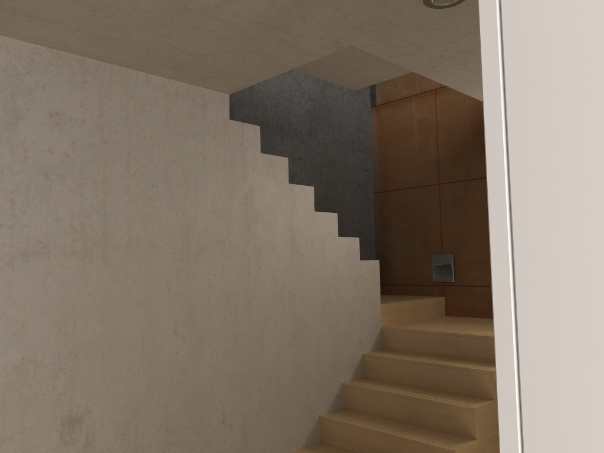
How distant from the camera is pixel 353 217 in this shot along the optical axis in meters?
5.34

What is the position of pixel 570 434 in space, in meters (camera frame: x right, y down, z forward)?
(0.22, 0.17, 0.43)

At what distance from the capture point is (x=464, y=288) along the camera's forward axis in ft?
15.8

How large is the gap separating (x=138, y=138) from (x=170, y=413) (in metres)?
1.51

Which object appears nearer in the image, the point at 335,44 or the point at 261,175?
the point at 335,44

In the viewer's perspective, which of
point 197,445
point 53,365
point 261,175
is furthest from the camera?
point 261,175

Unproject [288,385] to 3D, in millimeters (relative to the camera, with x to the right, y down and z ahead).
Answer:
(-89, 1060, 3489)

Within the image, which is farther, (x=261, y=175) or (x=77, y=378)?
(x=261, y=175)

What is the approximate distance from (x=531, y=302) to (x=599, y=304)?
0.17ft

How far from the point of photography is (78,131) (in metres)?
2.61

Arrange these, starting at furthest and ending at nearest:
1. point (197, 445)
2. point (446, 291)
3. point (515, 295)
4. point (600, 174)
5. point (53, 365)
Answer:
point (446, 291)
point (197, 445)
point (53, 365)
point (515, 295)
point (600, 174)

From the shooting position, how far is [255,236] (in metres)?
3.37

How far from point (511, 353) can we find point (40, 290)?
2.43 m

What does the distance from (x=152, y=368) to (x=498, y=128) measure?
2668mm

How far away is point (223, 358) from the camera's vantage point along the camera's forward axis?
314 centimetres

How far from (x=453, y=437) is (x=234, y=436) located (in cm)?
132

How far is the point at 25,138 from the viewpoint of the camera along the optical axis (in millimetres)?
2433

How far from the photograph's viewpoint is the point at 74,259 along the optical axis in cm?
256

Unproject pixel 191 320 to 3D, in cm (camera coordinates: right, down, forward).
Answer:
(-63, 54, 300)

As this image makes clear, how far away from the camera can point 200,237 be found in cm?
308

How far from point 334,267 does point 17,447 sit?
7.46ft

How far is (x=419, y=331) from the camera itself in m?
3.98
